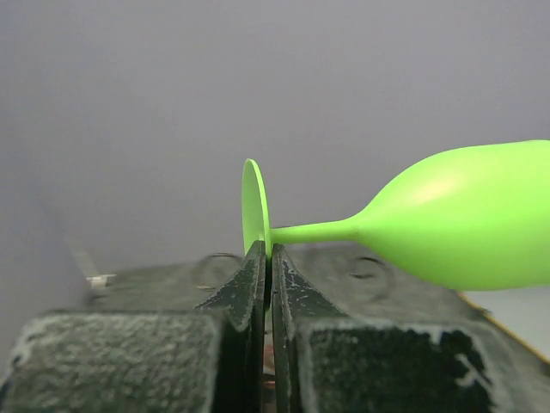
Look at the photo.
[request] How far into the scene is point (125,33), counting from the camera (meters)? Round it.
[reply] Roughly 0.44 m from the viewpoint.
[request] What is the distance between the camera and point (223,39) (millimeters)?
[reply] Around 473 mm.
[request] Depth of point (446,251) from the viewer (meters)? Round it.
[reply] Approximately 0.15 m.
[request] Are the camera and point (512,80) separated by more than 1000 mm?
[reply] no
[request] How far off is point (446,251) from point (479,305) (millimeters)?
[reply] Straight line: 692 mm.
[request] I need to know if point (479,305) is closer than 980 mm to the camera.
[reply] yes
